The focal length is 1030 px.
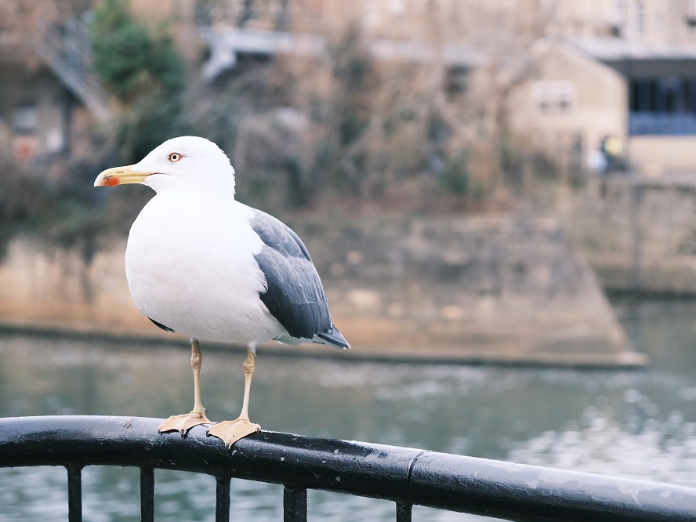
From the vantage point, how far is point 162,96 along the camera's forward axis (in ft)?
82.3

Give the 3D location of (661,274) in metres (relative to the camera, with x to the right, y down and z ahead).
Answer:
(10.27, 0.45, 33.88)

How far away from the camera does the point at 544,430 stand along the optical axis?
1701 centimetres

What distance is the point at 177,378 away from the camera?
2041 centimetres

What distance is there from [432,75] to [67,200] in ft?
32.7

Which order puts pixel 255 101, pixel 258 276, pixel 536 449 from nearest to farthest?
pixel 258 276 → pixel 536 449 → pixel 255 101

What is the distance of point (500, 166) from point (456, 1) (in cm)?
569

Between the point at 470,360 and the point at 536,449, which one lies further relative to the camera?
the point at 470,360

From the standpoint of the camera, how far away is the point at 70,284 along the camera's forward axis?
24.9 meters

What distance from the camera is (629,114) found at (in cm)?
4211

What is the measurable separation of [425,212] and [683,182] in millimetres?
12722

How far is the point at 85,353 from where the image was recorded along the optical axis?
75.3 feet

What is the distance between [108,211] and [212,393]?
7.97m

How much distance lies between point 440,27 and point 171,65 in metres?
7.43

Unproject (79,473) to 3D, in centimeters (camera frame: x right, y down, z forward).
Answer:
(-61, 48, 235)

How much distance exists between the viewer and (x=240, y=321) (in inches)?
110

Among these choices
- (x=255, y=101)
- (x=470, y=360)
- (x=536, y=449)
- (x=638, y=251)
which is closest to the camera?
(x=536, y=449)

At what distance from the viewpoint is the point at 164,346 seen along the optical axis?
939 inches

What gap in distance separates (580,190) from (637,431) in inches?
649

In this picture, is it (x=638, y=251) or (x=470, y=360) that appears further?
(x=638, y=251)

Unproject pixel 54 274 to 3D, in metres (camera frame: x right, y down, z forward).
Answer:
(-7.15, 0.33, 25.11)

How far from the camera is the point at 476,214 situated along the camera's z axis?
24.8 metres

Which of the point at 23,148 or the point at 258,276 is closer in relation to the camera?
the point at 258,276
